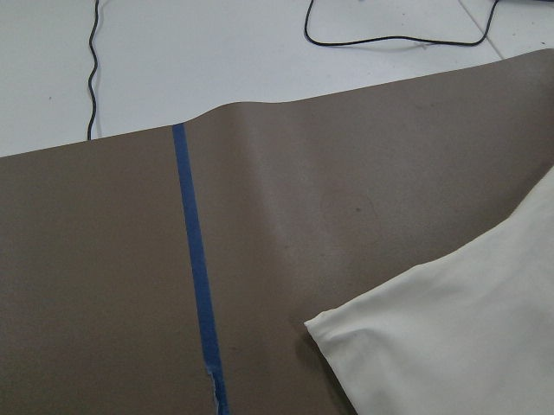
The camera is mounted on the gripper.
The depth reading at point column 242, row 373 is 24 centimeters.
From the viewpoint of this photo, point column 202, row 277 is 27 centimeters away.
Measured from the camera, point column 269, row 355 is 25 centimeters away.
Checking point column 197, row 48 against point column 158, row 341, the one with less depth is point column 158, row 341.
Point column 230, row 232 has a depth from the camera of 29 centimeters.
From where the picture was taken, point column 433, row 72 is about 50 centimeters away.
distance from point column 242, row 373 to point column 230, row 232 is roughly 10 centimeters
